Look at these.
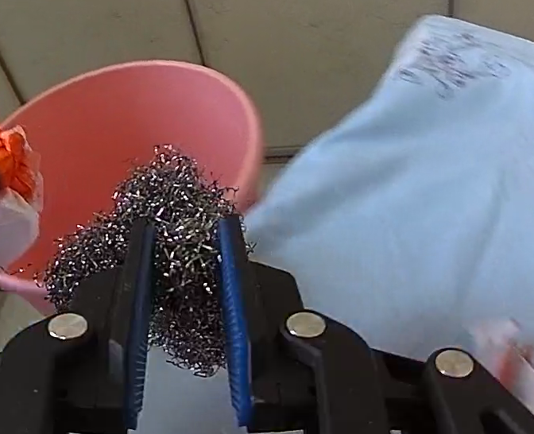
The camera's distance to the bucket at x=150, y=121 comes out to forty-one centimetres.
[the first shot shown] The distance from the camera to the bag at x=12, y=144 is eighteen centimetres.
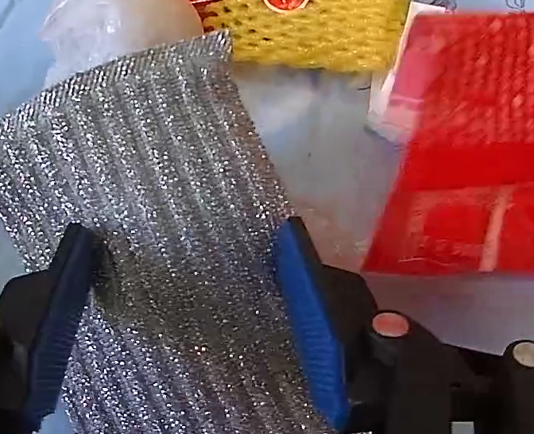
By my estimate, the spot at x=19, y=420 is six centimetres from the camera.
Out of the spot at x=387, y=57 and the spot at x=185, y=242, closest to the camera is the spot at x=185, y=242.
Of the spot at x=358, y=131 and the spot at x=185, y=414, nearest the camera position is the spot at x=185, y=414.
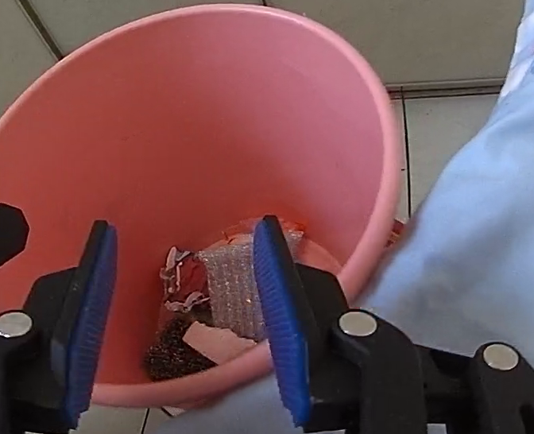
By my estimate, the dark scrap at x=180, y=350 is thirty-five centimetres from the camera.
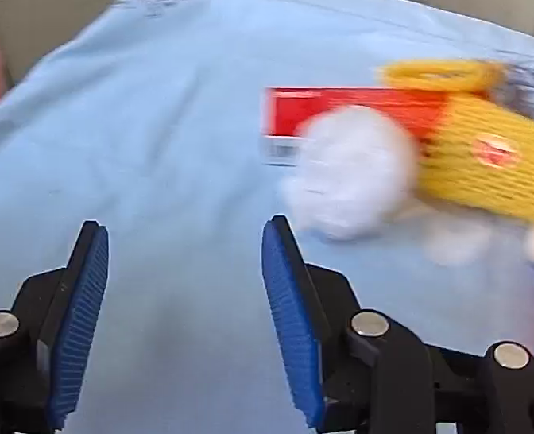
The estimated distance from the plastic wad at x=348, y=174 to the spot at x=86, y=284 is thirteen centimetres.
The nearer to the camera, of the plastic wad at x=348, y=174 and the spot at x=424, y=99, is the plastic wad at x=348, y=174.
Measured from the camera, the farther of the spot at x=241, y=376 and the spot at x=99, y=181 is the spot at x=99, y=181.
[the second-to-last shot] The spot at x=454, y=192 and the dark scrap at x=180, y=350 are twenty-four centimetres apart.
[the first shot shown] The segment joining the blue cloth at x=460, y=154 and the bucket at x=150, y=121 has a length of twenty-six centimetres.
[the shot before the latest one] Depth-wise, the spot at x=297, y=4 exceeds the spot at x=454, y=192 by forty-four centimetres.
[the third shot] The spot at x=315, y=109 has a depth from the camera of twenty-seven centimetres.
